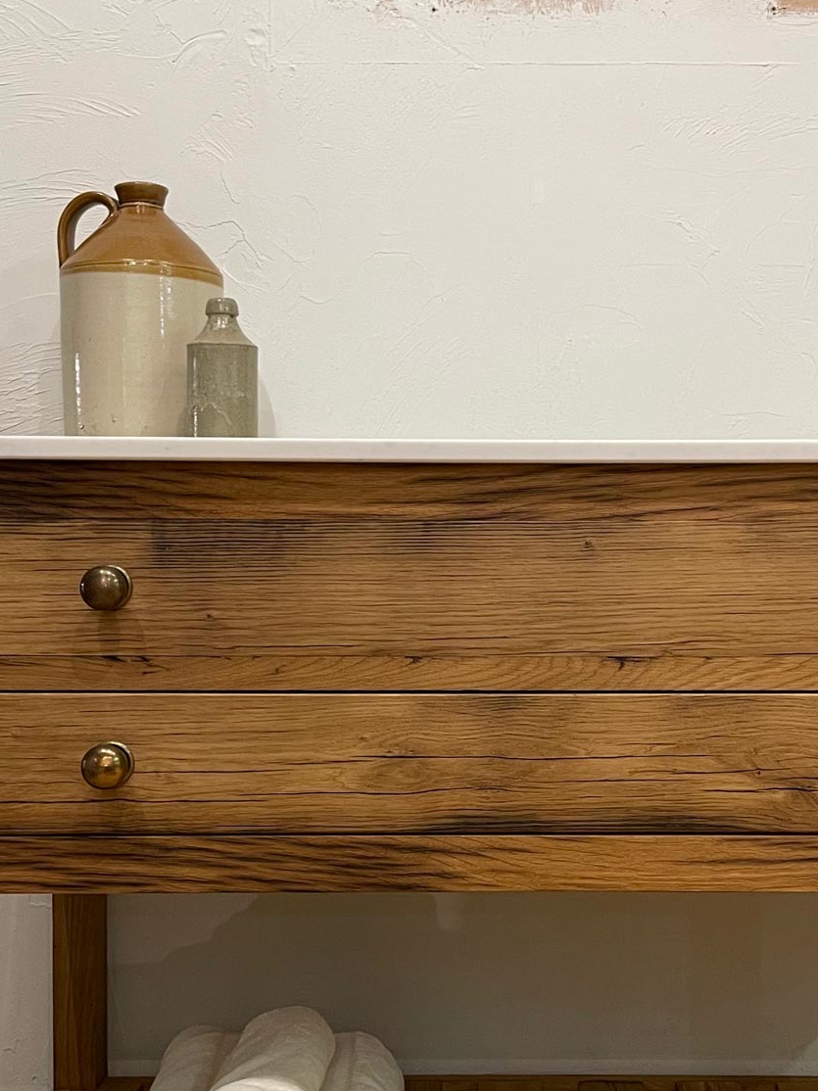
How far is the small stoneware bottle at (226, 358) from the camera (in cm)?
128.9
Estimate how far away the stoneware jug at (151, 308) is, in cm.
128.8
